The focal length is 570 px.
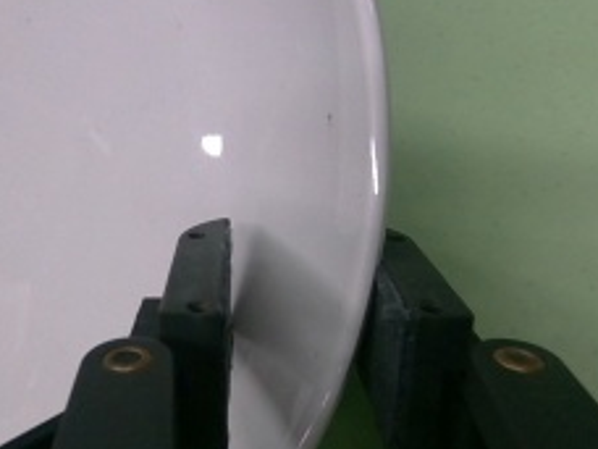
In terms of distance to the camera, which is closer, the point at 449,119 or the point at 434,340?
the point at 434,340

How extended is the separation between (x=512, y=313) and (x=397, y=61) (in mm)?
73

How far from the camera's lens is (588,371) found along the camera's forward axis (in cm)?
10.2

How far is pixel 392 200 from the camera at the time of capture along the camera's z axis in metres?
0.134

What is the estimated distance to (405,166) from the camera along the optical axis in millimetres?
136

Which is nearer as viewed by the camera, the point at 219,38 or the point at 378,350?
the point at 378,350

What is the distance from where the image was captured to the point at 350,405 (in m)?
0.116

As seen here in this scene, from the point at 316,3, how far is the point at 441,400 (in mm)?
58

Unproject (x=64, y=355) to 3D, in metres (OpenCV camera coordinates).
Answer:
(-0.061, 0.034, 0.142)

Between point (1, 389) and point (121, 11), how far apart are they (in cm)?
10.7

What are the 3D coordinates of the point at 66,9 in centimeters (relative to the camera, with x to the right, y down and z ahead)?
(-6.1, -5.6, 14.4)

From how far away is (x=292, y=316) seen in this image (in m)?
0.089

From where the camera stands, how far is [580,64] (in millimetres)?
129

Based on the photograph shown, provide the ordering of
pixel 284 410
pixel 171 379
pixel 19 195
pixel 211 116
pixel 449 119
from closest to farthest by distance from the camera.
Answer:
pixel 171 379, pixel 284 410, pixel 211 116, pixel 449 119, pixel 19 195

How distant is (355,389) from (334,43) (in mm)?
69

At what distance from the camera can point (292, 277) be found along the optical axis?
9.0 centimetres

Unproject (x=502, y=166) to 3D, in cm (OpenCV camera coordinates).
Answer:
(4.3, -1.2, 12.6)

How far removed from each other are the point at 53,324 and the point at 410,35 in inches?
4.81

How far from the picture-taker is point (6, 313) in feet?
0.517

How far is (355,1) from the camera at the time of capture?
0.258 feet

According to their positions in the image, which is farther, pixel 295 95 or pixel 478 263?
pixel 478 263

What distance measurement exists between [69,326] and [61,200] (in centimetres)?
3.5

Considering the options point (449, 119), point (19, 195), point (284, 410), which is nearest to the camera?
point (284, 410)
